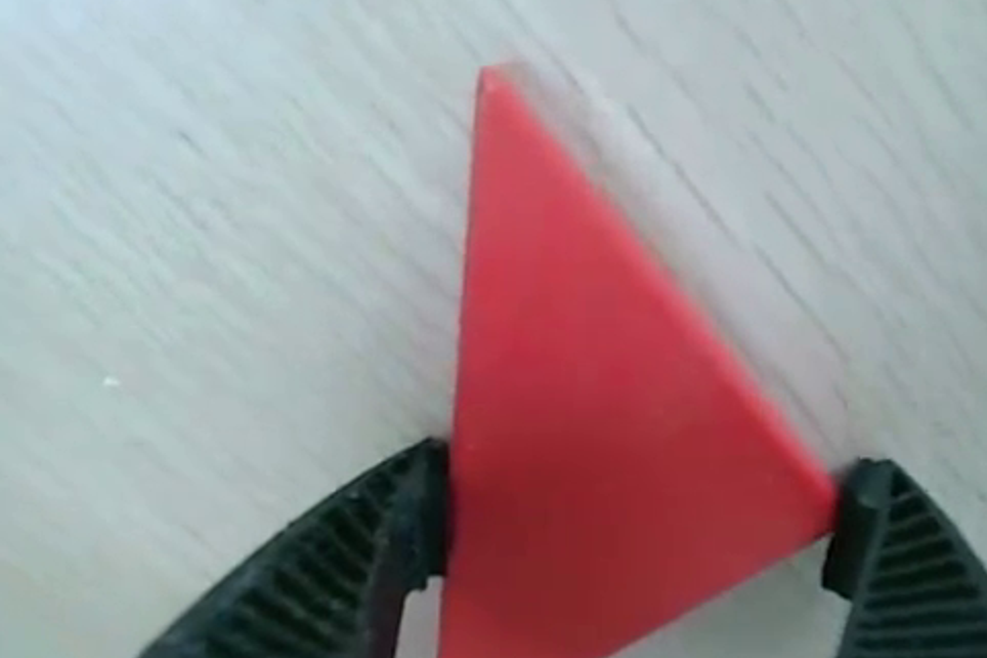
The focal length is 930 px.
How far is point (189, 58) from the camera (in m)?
0.098
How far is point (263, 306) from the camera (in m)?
0.111
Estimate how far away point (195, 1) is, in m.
0.095
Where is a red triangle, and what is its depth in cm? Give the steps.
Pixel: (629, 478)
Endpoints: (458, 407), (787, 428)
Span in pixels = √((787 − 458)² + (428 − 407)²) = 330 px
True span ≈ 4.0 cm
Depth = focal length × true span ÷ span in pixels = 930 × 4.0 ÷ 330 = 11.3 cm
